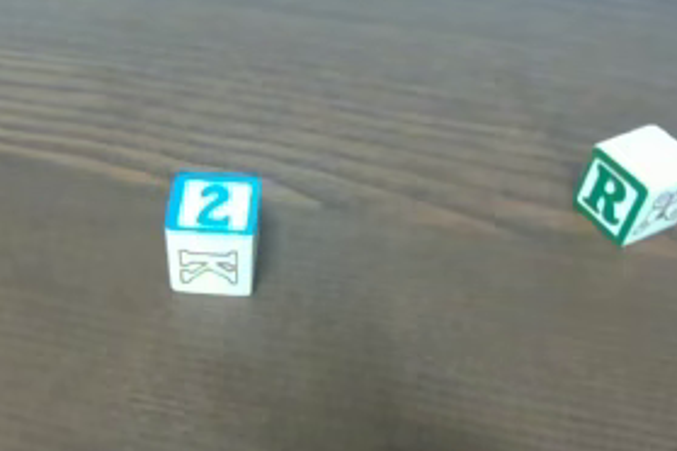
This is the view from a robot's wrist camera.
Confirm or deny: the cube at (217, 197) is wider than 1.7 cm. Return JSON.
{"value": true}
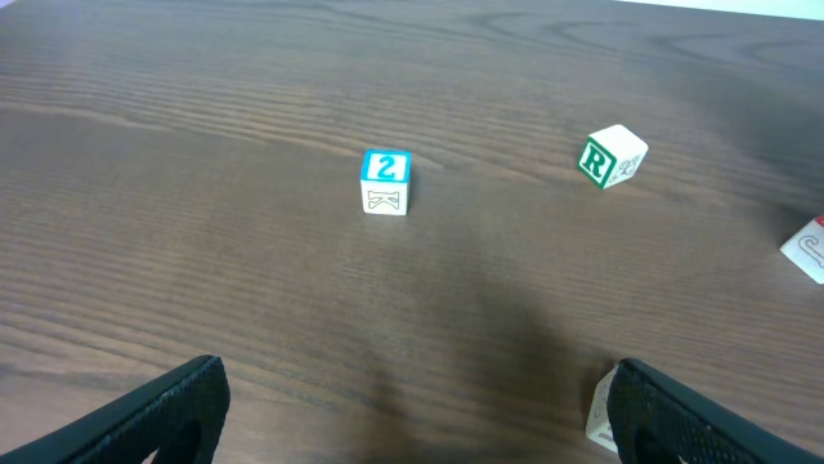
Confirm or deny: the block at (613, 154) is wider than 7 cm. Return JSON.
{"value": false}
